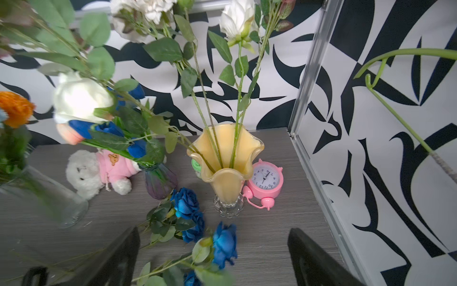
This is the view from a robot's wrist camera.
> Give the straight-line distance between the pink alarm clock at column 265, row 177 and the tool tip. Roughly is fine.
41 centimeters.
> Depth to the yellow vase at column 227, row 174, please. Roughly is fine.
28 centimeters.
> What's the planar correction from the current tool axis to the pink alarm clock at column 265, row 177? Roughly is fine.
You'd move 13 centimeters to the right and 21 centimeters down.
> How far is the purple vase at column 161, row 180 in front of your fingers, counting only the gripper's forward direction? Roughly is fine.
29 centimeters.
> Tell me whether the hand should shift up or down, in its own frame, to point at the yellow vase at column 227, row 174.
For pointing at the yellow vase at column 227, row 174, the required vertical shift in gripper coordinates is down.
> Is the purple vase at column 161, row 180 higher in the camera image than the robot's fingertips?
Yes.
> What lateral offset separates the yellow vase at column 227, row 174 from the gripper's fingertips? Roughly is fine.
1 centimeter to the right.
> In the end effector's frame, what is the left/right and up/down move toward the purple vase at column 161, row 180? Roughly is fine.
In the gripper's frame, pointing the fingers straight at the purple vase at column 161, row 180 calls for a shift of 17 centimeters to the left and 19 centimeters down.
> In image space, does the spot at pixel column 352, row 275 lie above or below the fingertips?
In the photo, the spot at pixel column 352, row 275 is below the fingertips.
